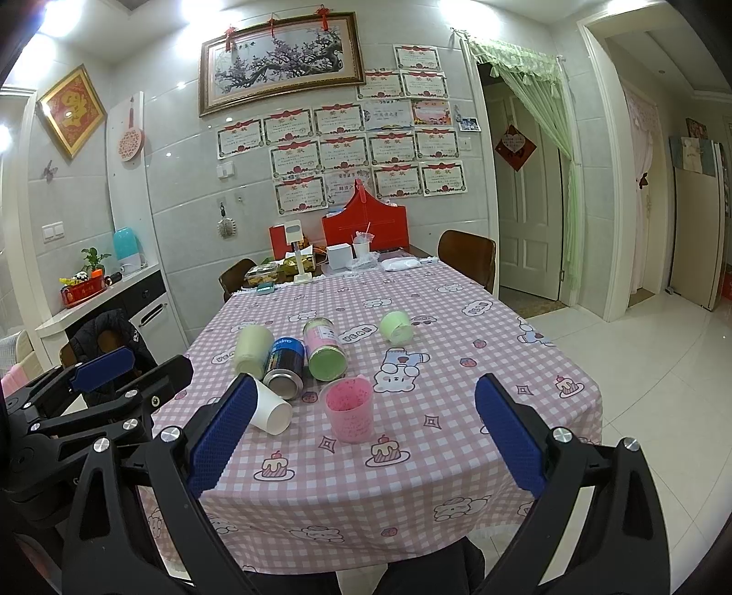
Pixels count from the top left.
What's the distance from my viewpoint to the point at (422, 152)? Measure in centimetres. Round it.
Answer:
145 centimetres
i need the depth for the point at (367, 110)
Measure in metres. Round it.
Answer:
1.33 metres
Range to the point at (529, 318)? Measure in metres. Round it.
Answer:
1.97 metres
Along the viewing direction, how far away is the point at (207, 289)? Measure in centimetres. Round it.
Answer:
154 centimetres
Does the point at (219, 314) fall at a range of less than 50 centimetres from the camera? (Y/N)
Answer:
N
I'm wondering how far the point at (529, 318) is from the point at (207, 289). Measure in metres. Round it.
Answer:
2.32 metres
